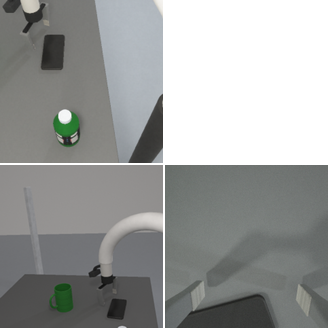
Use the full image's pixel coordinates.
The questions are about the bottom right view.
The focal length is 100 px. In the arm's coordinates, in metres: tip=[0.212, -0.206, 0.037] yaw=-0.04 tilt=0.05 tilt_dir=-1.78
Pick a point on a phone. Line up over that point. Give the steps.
Phone: pixel (226, 324)
Spot straight below the gripper: (250, 285)
Offset right in the picture ≈ -0.032 m
Offset up in the picture ≈ -0.058 m
Picture right, in the arm's axes = (cos(yaw), sin(yaw)) = (cos(-0.04), sin(-0.04)) = (0.999, -0.040)
Picture up, in the arm's axes = (-sin(yaw), cos(yaw)) = (0.040, 0.999)
Move = offset right × picture right + offset up × picture up = -0.032 × (0.999, -0.040) + (-0.058) × (0.040, 0.999) = (-0.034, -0.057) m
New position = tip + move = (0.212, -0.206) + (-0.034, -0.057) = (0.178, -0.263) m
Length of the move = √((-0.034)² + (-0.057)²) = 0.066 m
Lined up to begin with (within 0.02 m)? 0.066 ≥ 0.02, so no
